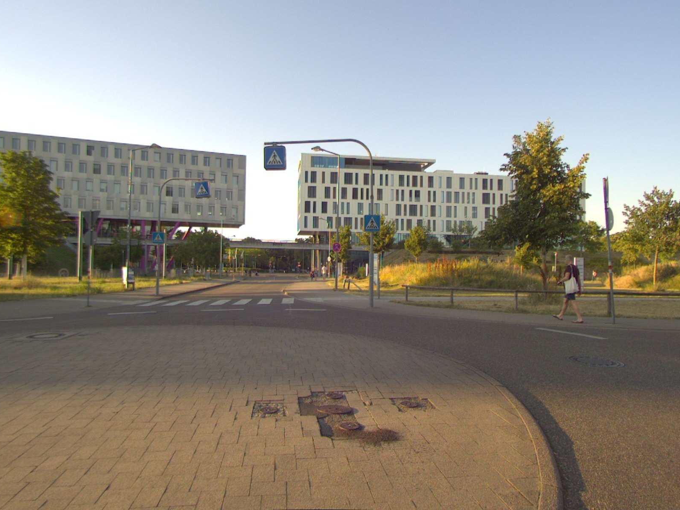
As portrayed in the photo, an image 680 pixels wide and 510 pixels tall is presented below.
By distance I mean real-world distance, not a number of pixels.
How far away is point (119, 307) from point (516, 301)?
47.6 ft

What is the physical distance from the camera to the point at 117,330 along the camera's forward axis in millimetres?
9256

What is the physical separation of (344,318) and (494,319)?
13.0 feet

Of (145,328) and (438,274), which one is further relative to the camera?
(438,274)

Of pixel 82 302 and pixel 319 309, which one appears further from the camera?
pixel 82 302

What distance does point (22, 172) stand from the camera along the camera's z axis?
995 inches

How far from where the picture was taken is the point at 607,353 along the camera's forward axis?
7099 millimetres

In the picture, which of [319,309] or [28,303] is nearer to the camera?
[319,309]

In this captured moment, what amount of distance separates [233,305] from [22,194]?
19.0 meters

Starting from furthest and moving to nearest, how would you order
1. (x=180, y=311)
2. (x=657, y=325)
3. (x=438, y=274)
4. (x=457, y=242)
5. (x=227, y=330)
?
(x=457, y=242)
(x=438, y=274)
(x=180, y=311)
(x=657, y=325)
(x=227, y=330)

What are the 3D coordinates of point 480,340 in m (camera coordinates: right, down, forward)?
(2.71, 1.59, 8.23)

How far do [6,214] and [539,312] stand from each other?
93.8ft

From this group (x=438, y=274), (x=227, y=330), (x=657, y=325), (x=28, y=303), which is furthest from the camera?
(x=438, y=274)

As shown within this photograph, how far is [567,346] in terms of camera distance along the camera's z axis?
25.3ft

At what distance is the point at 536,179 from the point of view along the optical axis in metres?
15.6

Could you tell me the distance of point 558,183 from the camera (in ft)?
48.9

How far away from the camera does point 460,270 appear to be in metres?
28.6

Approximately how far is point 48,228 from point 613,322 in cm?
2943

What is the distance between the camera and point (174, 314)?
12.2 m

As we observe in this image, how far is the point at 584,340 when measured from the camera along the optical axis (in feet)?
27.5

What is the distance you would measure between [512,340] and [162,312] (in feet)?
33.1

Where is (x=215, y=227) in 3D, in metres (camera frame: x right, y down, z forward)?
(-20.68, -4.34, 68.65)

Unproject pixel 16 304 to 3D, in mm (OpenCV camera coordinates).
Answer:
(-12169, 1777, 15242)
